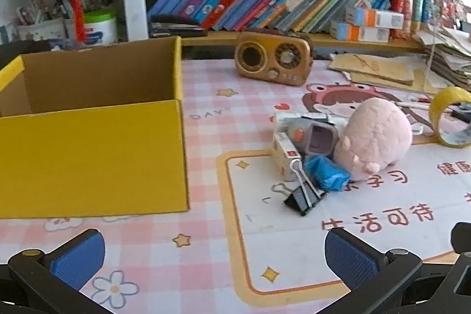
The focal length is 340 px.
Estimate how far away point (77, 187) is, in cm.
29.7
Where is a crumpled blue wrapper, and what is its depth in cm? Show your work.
Pixel: (327, 174)
Edges: (305, 159), (344, 189)
Apparent size = √((344 − 305)² + (189 − 159)²) = 49 px
Real size ≈ 5.3 cm
Distance from the camera = focal length × real size / apparent size = 340 × 5.3 / 49 = 36.8 cm
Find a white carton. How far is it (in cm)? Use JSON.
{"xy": [286, 156], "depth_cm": 35.8}
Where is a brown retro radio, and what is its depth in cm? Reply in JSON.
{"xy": [272, 58], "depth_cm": 57.9}
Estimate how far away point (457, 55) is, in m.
0.592
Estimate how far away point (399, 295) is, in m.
0.073
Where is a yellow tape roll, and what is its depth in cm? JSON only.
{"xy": [459, 117], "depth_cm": 49.5}
